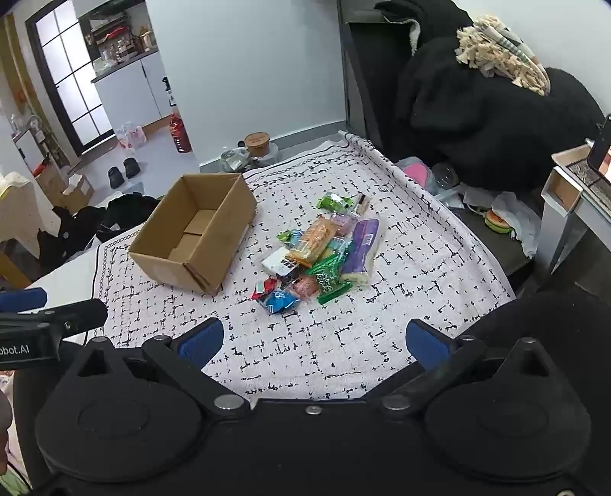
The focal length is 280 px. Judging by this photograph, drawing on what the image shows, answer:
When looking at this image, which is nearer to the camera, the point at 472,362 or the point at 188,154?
the point at 472,362

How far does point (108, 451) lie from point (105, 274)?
2.175ft

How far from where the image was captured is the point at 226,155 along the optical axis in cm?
137.4

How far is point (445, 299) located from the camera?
37.7 centimetres

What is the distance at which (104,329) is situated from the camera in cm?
42.8

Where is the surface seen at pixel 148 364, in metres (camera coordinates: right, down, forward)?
(-0.051, 0.035, 0.072)

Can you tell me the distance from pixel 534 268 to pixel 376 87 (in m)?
0.486

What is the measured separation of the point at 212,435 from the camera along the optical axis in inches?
1.75

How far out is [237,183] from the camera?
0.478 meters

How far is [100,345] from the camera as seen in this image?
0.069 metres

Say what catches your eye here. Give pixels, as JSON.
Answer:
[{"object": "white side table", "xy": [573, 190]}]

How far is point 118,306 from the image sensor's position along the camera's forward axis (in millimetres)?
461

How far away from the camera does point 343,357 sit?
36.2cm

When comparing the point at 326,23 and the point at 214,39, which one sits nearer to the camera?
the point at 214,39

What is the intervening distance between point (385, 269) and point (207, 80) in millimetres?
1344

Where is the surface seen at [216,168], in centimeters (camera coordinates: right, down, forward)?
(-56.0, -47.3, 152.3)

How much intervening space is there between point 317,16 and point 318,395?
63.40 inches

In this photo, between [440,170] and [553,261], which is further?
[440,170]
